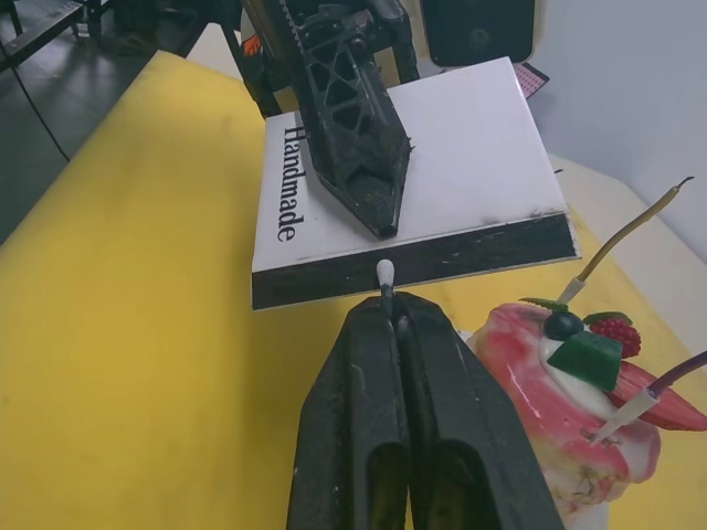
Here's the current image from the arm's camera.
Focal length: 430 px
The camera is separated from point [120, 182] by 25.6 centimeters.
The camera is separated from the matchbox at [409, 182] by 12.3 centimeters.
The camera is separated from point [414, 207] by 11.9 centimeters.
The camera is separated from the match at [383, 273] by 11.1 centimeters.
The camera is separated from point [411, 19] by 17.7 centimeters.
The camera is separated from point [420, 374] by 6.9 centimeters.
